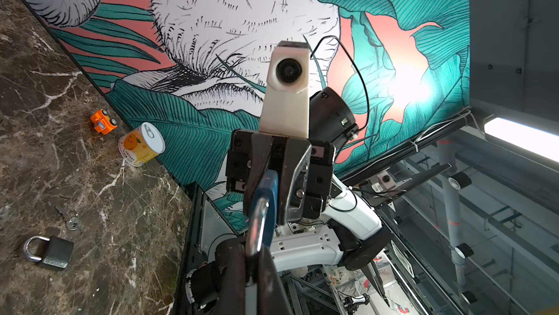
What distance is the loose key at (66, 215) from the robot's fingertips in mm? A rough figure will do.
Right now, the loose key at (66, 215) is 340 millimeters from the gripper tips.
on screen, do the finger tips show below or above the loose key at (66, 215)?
In the picture, the finger tips are below the loose key at (66, 215).
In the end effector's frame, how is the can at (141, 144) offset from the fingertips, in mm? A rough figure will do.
Measured from the fingertips in the tool frame, the can at (141, 144) lies 228 millimeters to the left, 135 millimeters down and 344 millimeters forward.
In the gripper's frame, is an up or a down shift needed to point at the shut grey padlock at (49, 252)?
For pointing at the shut grey padlock at (49, 252), the required vertical shift in the gripper's frame is down.
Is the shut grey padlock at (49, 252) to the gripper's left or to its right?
To center on the shut grey padlock at (49, 252), the arm must translate left.
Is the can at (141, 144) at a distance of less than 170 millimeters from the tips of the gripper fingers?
no
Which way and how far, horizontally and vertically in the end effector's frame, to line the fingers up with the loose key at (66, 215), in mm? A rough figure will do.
The in-plane displacement from the gripper axis to the loose key at (66, 215) amounts to 259 millimeters to the left and 145 millimeters down.
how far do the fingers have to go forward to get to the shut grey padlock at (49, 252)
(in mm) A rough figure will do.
Along the tool axis, the shut grey padlock at (49, 252) sits beyond the tool tip by 113 millimeters.
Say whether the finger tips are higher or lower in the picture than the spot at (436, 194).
The finger tips are lower in the picture.
